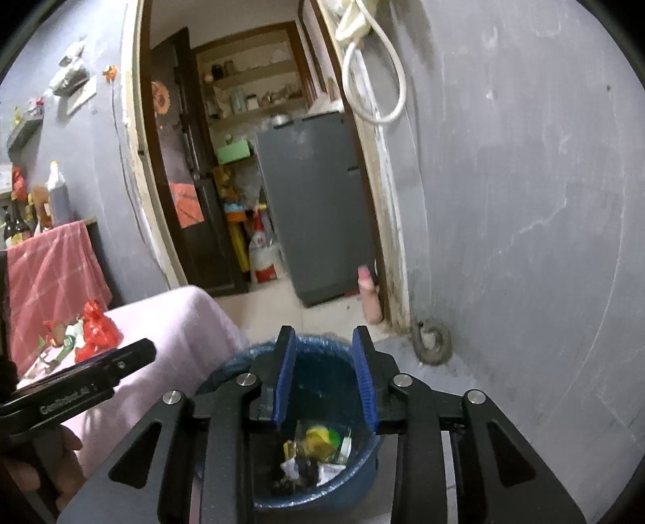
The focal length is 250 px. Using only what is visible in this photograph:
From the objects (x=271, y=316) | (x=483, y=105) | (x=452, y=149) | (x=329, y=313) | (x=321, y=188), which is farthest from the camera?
(x=271, y=316)

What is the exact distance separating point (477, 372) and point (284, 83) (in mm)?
2180

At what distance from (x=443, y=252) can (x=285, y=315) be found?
0.807 m

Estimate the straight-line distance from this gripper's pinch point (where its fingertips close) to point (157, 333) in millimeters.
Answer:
248

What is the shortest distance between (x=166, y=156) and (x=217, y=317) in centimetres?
133.6

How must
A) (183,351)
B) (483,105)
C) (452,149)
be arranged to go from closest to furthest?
(183,351) < (483,105) < (452,149)

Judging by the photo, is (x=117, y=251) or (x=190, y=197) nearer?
(x=117, y=251)

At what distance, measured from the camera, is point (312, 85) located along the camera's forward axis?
4.884 feet

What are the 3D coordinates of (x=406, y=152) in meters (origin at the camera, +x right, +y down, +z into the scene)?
(0.252, -0.333, 0.630)

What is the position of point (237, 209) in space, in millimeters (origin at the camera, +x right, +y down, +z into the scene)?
(-515, -371, 1470)

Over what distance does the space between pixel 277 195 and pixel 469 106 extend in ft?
2.607

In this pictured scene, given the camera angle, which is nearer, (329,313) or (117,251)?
(117,251)

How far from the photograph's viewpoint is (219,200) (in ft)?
4.525

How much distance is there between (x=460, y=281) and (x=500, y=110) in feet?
1.475

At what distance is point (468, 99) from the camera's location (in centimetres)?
33.8

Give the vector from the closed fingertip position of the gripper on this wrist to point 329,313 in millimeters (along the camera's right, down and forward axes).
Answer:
(44, 169, 984)

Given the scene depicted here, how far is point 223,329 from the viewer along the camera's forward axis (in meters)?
0.412

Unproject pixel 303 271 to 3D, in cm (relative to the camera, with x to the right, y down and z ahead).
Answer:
(-7.4, 1.5, 111.9)

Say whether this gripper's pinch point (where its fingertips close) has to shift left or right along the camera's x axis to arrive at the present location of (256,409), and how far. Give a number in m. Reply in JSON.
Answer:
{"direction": "left", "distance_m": 0.021}

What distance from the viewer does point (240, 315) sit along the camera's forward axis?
130.0cm

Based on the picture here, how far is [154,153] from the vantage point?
0.618 m

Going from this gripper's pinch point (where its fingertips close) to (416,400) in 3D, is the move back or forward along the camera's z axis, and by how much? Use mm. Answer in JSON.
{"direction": "back", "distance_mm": 64}

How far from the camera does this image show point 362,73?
1.778ft

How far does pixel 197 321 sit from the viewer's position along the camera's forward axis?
33.1cm

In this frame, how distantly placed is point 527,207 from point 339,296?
38.78 inches

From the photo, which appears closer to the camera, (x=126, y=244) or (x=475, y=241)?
(x=475, y=241)

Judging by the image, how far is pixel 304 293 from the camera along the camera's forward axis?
1.162 m
